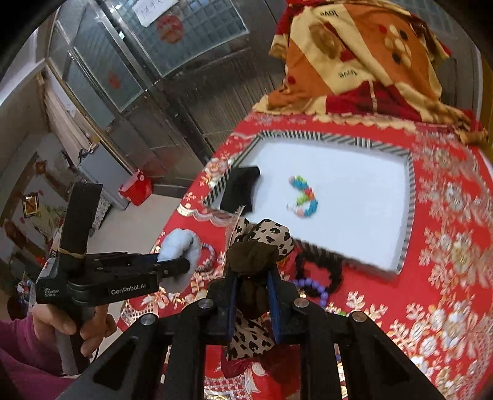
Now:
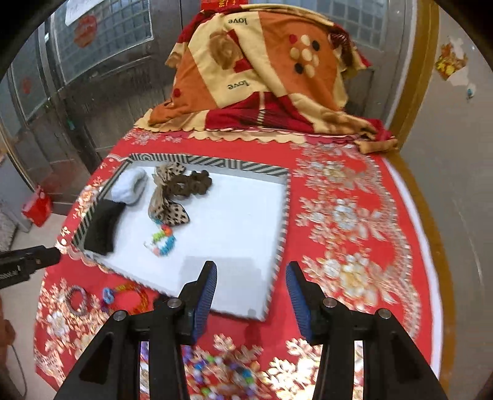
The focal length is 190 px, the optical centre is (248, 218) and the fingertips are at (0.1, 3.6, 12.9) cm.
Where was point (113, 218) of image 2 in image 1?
[249, 183]
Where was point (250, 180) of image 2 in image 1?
[375, 159]
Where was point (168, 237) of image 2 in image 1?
[311, 200]
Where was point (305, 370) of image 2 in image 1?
[415, 337]
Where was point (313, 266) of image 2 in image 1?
[432, 238]
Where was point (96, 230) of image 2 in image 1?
[232, 193]
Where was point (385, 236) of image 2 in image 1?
[484, 223]
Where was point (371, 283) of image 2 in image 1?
[472, 263]
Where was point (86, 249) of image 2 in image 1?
[221, 208]
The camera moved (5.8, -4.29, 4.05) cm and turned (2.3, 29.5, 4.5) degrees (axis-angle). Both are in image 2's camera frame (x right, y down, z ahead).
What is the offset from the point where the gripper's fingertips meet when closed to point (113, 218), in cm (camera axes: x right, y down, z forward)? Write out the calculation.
Same point in image 1: (249, 183)
Lens distortion: too large to triangulate
Depth ~ 25.5 cm
Right of the camera ~ -22.2 cm
Down from the camera ~ -0.1 cm
Offset = (right, down, depth) - fingertips = (-22.2, -0.1, 25.5) - (0.1, 3.6, 12.9) = (-22.3, -3.7, 12.6) cm
Between the fingers? no
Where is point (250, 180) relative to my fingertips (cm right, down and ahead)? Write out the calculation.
Same point in image 1: (375, 159)
Lens distortion: too large to triangulate
Depth ~ 32.3 cm
Right of the camera = (x - centre x) * depth / focal length = (250 - 248) * 32.3 / 190 = 0.3 cm
Down from the camera = (y - centre y) * depth / focal length = (180 - 218) * 32.3 / 190 = -6.5 cm
Offset = (right, down, depth) - fingertips = (0.3, -6.5, 32.3) - (0.1, 3.6, 12.9) = (0.2, -10.1, 19.4) cm
Between the fingers? no
